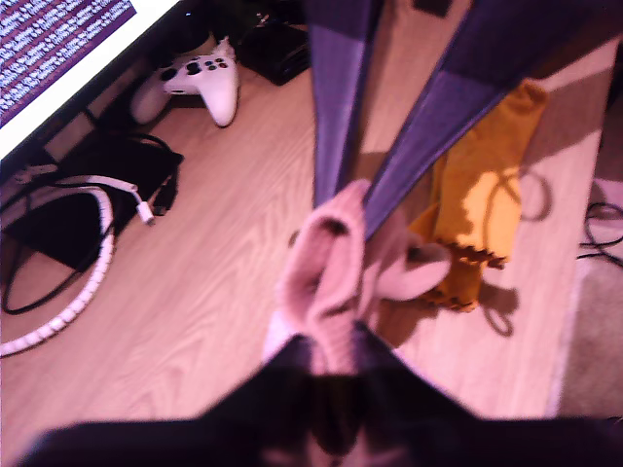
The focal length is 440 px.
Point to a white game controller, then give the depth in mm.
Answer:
[205,82], 557 mm

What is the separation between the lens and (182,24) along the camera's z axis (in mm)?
598

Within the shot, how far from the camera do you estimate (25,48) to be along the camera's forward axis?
1.327 feet

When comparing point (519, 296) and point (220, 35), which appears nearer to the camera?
point (519, 296)

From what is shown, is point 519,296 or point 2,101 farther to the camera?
point 2,101

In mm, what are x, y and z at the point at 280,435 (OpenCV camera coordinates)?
(-7, 37, 83)

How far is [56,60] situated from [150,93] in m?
0.160

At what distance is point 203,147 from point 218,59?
0.419 feet

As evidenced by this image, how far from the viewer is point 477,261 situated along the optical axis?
35.9 cm

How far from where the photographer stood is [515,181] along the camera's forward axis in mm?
385

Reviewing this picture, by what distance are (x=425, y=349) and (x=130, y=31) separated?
0.450 meters

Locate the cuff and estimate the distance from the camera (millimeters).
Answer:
[331,264], 112 millimeters

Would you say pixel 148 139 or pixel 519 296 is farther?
pixel 148 139

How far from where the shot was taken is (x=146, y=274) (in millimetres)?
452

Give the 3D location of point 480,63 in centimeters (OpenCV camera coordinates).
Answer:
(3.4, -3.7, 9.4)

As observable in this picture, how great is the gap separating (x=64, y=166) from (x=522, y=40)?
1.991 ft

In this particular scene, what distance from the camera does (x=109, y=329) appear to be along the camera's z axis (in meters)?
0.422

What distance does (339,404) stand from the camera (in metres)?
0.110

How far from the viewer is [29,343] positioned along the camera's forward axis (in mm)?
419
